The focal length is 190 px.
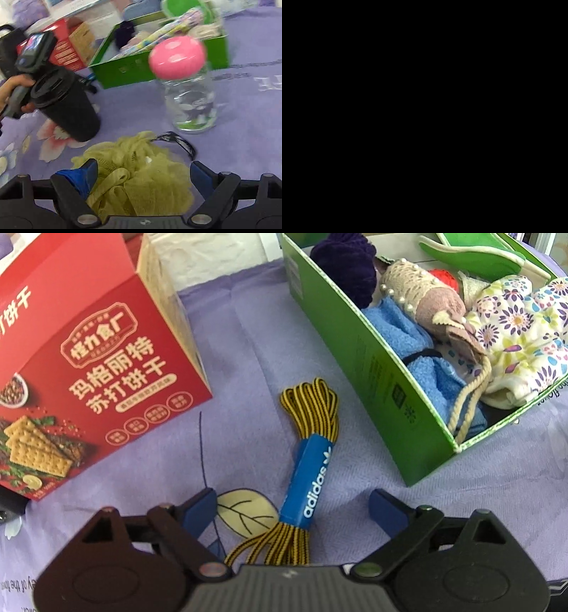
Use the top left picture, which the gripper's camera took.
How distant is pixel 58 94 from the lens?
0.825 ft

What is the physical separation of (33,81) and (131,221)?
332 millimetres

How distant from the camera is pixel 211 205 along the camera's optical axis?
2.48 inches

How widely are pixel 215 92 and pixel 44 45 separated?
31.0 centimetres

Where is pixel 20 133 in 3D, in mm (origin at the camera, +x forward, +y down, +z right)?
(430, 49, -313)

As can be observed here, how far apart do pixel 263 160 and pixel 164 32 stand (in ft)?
0.787

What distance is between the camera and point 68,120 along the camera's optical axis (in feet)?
0.915

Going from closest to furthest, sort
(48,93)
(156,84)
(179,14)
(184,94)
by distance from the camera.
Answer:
(184,94) < (48,93) < (156,84) < (179,14)

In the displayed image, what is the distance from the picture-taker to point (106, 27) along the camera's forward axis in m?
0.565

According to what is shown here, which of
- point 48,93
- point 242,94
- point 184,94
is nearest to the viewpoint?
point 184,94

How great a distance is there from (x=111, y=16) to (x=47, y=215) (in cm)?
59.1

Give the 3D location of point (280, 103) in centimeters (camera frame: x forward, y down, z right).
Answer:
(23.7, -1.7, 20.9)

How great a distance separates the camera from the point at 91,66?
0.381m

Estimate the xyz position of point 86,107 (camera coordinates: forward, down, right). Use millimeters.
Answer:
(299, -12, -87)

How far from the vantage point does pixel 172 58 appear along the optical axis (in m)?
0.192

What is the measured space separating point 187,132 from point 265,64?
0.687ft

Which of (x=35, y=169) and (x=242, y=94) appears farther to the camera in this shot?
(x=35, y=169)

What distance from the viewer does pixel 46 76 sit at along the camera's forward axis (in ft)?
0.924

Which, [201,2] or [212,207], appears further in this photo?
[201,2]

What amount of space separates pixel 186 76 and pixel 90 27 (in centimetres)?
49.6

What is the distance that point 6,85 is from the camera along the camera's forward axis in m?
0.301

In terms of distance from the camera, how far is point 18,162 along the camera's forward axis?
1.147 ft

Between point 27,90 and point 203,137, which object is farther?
point 27,90
